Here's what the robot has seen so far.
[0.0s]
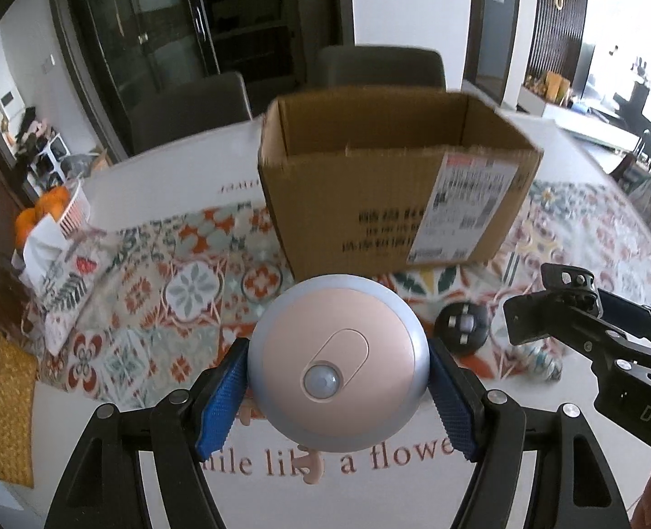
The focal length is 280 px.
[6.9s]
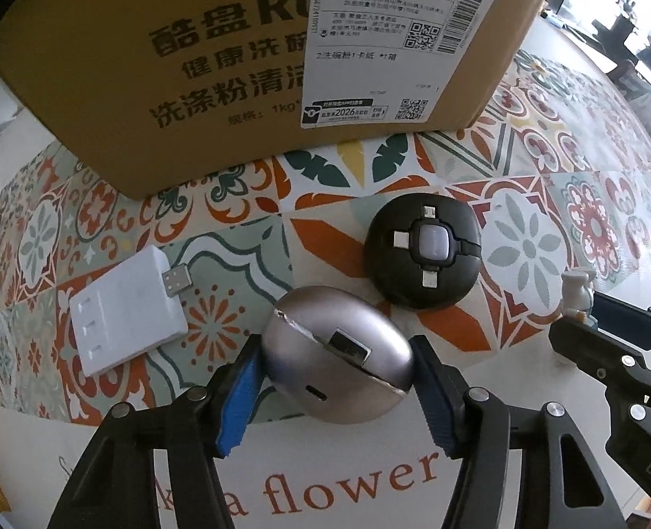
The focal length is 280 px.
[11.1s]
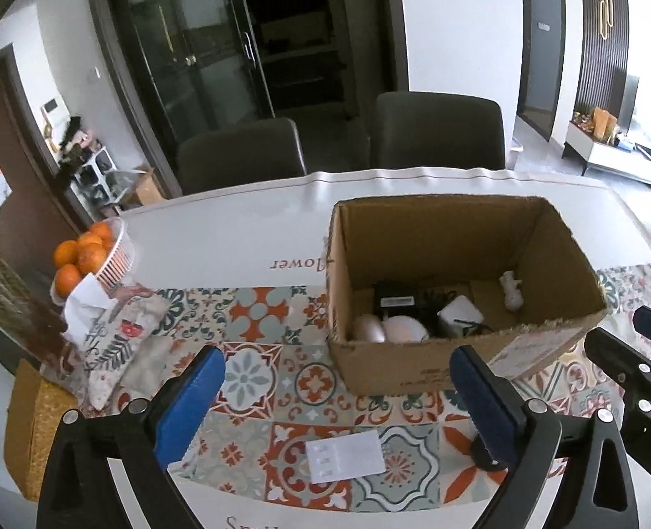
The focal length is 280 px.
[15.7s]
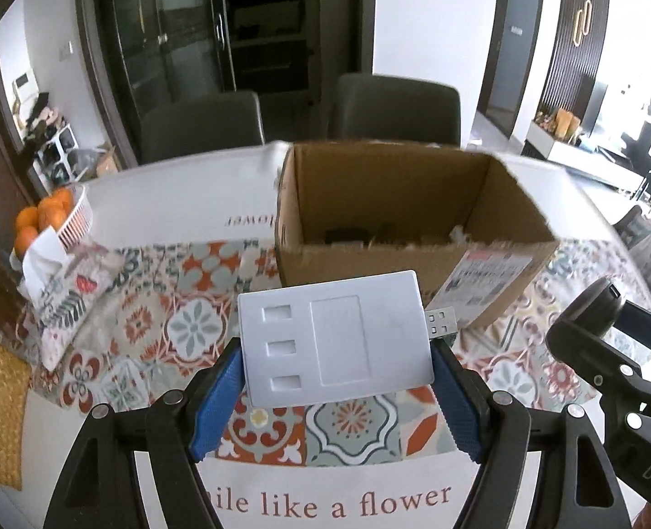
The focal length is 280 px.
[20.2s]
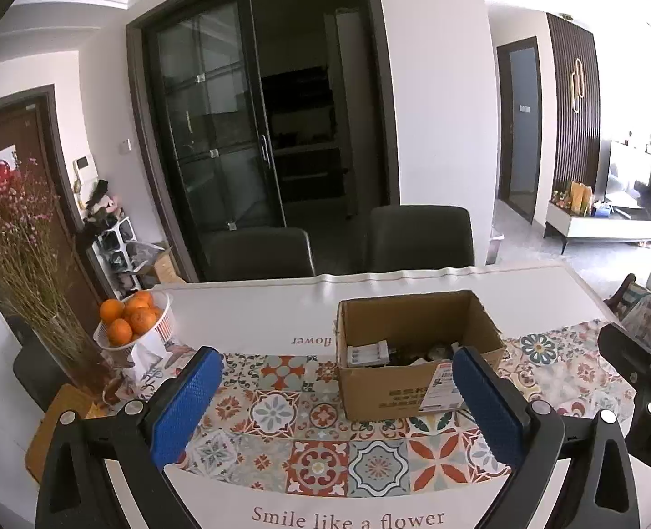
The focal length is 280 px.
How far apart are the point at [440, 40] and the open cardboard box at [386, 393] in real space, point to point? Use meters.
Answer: 1.579
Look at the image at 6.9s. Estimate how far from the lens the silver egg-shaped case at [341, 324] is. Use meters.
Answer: 0.095
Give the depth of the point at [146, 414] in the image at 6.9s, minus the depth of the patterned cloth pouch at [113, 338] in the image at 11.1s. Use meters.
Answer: -0.262
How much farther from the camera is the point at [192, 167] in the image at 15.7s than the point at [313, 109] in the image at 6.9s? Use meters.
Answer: 0.431
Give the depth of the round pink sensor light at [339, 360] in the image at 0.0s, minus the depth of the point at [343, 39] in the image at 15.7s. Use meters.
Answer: -1.023
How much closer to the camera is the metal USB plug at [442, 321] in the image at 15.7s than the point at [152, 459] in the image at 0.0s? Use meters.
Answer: 0.088
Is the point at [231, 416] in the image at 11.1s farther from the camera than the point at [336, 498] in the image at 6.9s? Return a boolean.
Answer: True
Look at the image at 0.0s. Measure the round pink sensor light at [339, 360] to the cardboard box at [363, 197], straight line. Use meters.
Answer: 0.144
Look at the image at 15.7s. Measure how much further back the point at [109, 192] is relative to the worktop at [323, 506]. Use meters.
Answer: 0.346
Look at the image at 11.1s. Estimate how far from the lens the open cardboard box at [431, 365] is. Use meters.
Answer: 0.194
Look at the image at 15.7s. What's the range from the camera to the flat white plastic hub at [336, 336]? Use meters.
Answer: 0.105
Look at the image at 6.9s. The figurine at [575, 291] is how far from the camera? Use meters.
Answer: 0.094
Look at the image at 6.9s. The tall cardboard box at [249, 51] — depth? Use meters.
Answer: 0.080
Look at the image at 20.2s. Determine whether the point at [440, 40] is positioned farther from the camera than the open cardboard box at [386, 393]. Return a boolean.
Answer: True
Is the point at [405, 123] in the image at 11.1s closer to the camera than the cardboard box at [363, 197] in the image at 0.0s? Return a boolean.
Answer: False
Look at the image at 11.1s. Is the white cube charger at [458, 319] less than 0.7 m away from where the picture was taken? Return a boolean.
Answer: True
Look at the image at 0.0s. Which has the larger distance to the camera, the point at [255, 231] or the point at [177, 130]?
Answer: point at [177, 130]
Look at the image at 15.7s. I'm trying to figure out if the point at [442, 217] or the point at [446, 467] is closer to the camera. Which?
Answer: point at [446, 467]
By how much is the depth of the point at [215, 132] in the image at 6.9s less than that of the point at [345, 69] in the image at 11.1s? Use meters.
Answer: 1.139
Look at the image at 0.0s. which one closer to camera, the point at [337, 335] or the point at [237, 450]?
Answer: point at [337, 335]
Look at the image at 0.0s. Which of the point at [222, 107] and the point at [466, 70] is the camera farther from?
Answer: point at [466, 70]
